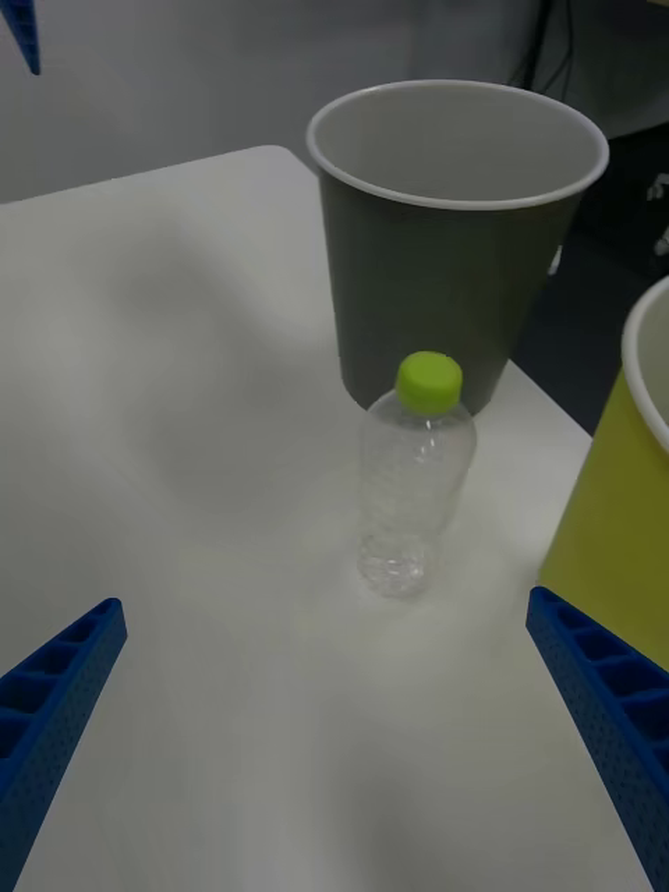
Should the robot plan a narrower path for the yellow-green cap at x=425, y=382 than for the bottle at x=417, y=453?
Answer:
yes
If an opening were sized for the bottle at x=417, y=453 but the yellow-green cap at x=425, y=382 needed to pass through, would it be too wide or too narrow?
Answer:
too wide
